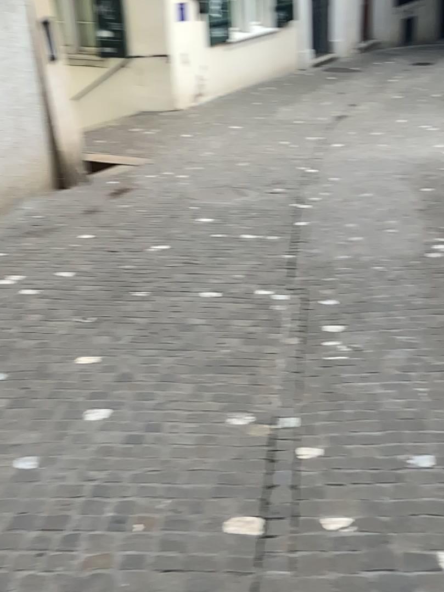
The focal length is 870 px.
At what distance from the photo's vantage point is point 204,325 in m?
4.73

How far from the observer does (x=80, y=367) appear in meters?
4.19

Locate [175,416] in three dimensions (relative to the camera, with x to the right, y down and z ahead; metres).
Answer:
(-0.19, 0.50, 3.65)

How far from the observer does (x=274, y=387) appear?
12.8 feet

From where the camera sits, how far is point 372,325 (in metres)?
4.62

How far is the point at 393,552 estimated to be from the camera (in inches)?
103

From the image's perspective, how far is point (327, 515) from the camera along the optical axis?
2.86 meters

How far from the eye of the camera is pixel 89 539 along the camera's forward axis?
2751 mm

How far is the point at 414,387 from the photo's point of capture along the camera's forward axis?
3.82 meters

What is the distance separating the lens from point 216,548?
2700 millimetres
